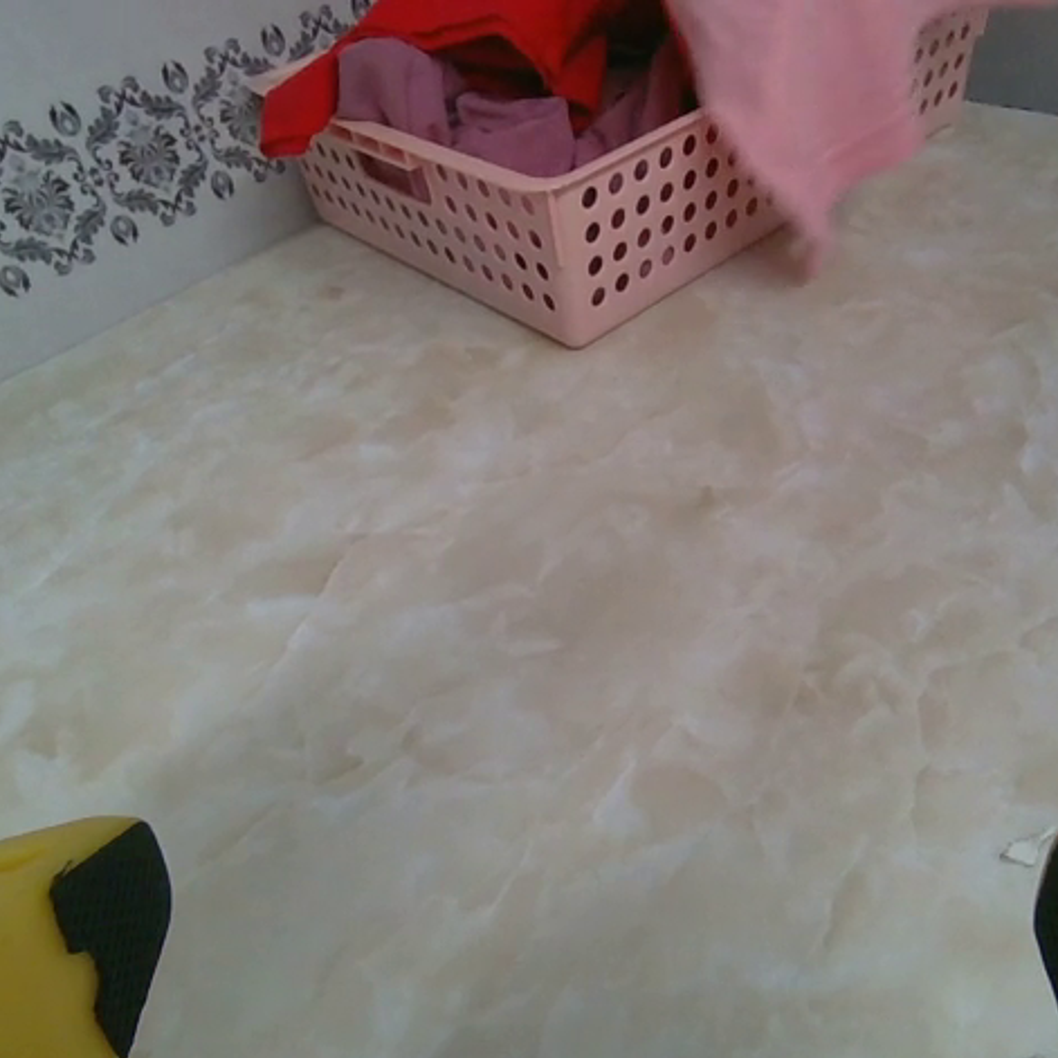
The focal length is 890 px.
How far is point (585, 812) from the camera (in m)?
0.239
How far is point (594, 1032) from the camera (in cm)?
20.1
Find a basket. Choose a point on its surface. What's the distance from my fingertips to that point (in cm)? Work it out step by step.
Where the fingertips would meet: at (599, 869), depth: about 9.4 cm
Basket: at (573, 252), depth: about 36.0 cm
Forward = object depth - fingertip depth = 36.0 - 9.4 = 26.6 cm
Right of the fingertips: about -0.8 cm
Down from the fingertips: about -15.4 cm
Distance = sqrt(forward^2 + right^2 + down^2) = sqrt(26.6^2 + (-0.8)^2 + (-15.4)^2) = 30.7 cm
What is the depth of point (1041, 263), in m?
0.402
